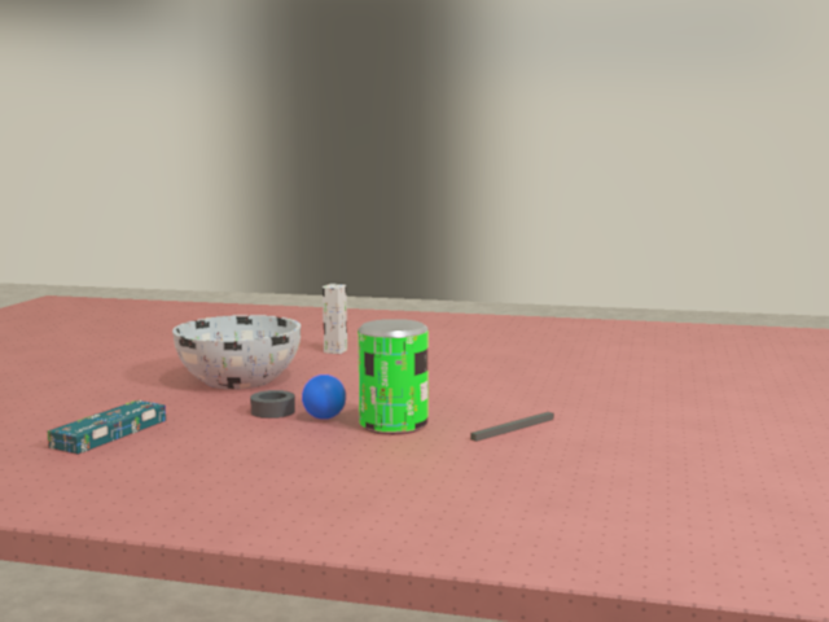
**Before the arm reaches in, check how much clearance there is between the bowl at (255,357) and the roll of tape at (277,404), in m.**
0.06 m

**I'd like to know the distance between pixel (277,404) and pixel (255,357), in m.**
0.11 m

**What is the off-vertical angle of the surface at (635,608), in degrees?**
0°

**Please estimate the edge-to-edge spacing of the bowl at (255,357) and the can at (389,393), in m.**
0.16 m

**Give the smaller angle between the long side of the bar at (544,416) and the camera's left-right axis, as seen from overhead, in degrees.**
39°

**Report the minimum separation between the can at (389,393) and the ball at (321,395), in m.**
0.02 m

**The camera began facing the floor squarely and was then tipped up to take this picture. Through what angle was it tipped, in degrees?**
79°

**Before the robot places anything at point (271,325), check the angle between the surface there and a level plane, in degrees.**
84°

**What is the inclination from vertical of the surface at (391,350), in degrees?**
0°

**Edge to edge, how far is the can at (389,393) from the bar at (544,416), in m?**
0.06 m

